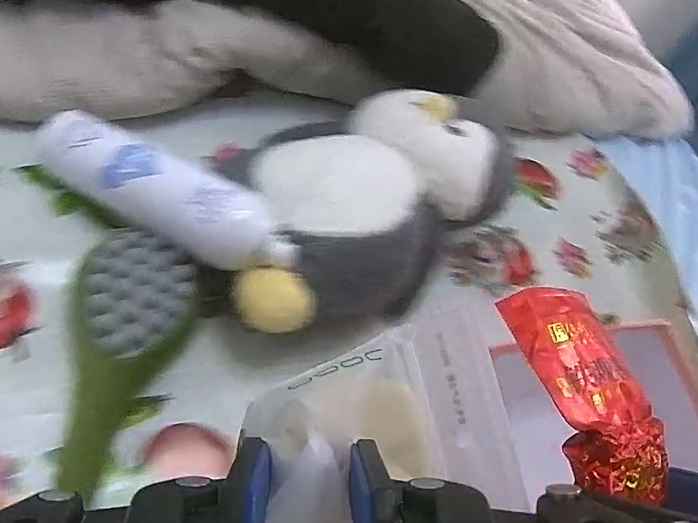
**Suppose a half-photo thumbnail must exclude the white bottle located at (x=163, y=188). Which half, left or right, should it show?
A) left
B) right**
B

**Sliding the camera sideways to get the white bottle located at (x=163, y=188) out of the shot quickest, which way should it move, left or right?
A) left
B) right**
B

